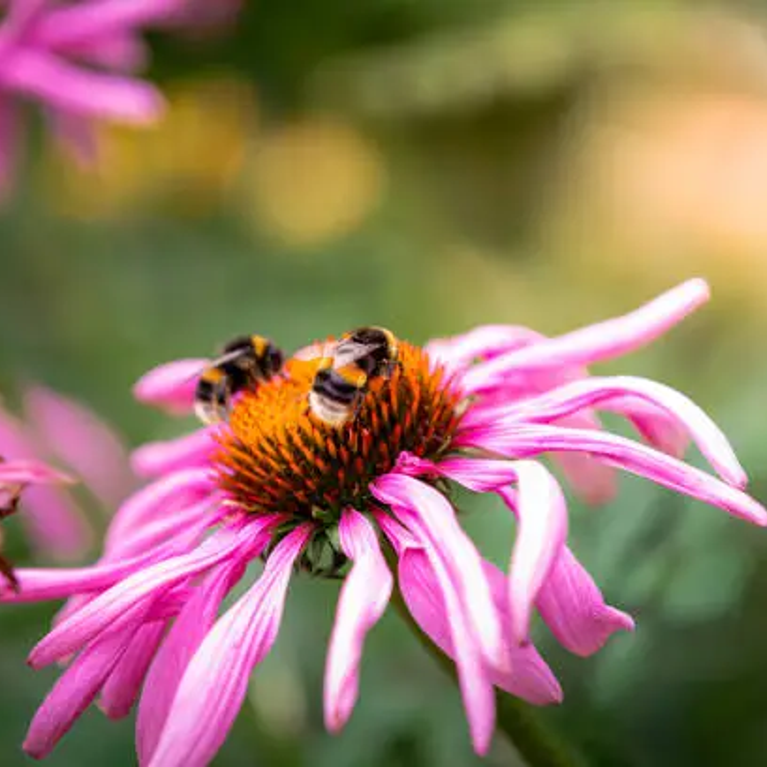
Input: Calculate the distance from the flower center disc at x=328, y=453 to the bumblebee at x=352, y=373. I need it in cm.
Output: 1.1
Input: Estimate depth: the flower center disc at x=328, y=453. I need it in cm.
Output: 26.7
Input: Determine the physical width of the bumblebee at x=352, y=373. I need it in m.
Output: 0.007
